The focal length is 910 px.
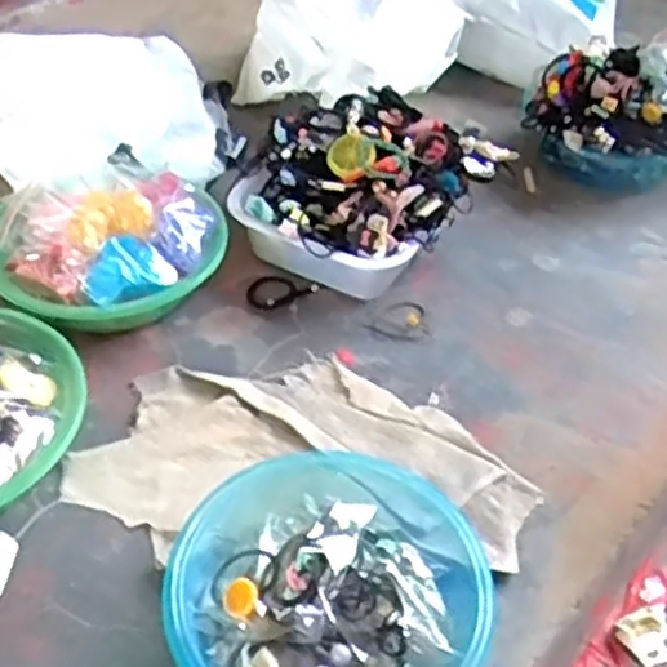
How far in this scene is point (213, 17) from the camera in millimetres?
1555

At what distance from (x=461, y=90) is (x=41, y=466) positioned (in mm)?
865

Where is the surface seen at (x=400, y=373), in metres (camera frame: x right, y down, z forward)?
(0.066, 0.039, 0.902)

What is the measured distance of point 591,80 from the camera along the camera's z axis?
107.5 cm

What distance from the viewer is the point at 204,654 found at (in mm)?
637

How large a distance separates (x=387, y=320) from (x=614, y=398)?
239 mm

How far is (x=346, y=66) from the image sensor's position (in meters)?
1.160

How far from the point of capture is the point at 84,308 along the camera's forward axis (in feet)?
2.799

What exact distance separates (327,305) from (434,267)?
128 mm

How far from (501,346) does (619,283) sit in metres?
0.182

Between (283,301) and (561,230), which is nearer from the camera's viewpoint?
(283,301)

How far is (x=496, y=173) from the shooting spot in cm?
100.7

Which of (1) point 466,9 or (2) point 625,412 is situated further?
(1) point 466,9

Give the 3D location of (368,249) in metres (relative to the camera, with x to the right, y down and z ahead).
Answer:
(0.035, -0.085, 0.920)

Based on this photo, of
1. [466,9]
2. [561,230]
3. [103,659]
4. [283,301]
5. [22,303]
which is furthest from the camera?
[466,9]

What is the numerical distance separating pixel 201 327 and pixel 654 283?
1.664 feet

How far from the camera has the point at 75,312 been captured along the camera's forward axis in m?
0.851

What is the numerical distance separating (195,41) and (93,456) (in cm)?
92.1

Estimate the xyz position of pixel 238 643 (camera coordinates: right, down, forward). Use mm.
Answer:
(-67, 218, 653)

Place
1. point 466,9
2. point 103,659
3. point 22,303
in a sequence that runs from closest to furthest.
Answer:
point 103,659, point 22,303, point 466,9

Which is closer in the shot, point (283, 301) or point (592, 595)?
point (592, 595)

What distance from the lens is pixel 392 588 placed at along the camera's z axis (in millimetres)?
661

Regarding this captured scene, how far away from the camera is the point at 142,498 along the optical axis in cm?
77.7
